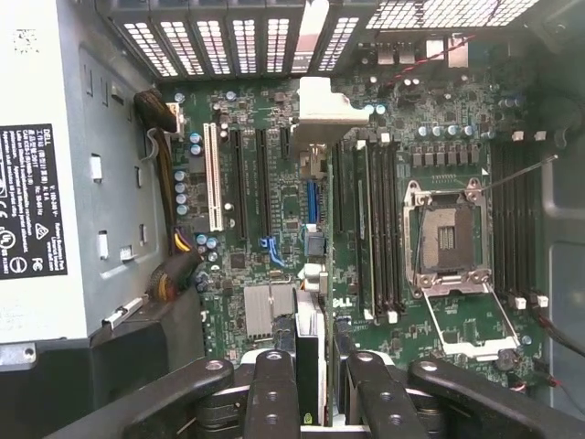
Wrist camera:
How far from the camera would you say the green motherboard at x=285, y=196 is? It's about 30.4 centimetres away.
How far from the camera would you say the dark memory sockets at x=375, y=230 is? It's about 30.7 centimetres away.
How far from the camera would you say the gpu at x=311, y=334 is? It's about 13.0 centimetres away.
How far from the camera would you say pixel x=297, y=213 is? It's about 30.5 centimetres away.
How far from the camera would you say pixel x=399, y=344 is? It's about 31.7 centimetres away.
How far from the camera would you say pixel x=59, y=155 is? It's about 15.2 centimetres away.
